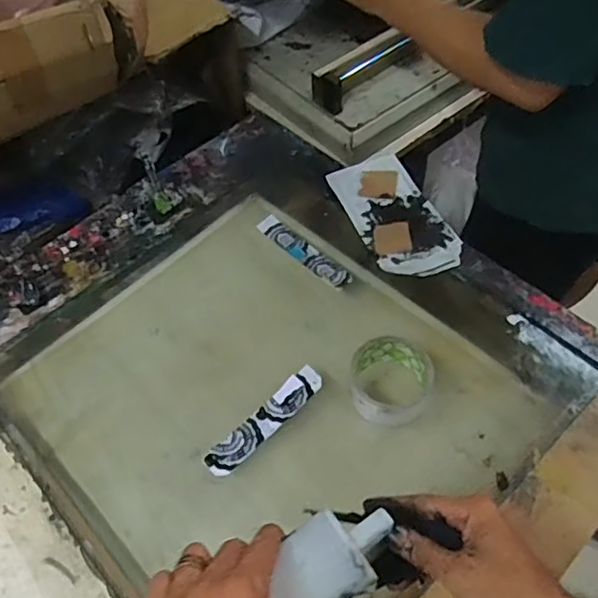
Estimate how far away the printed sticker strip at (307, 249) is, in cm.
79.6
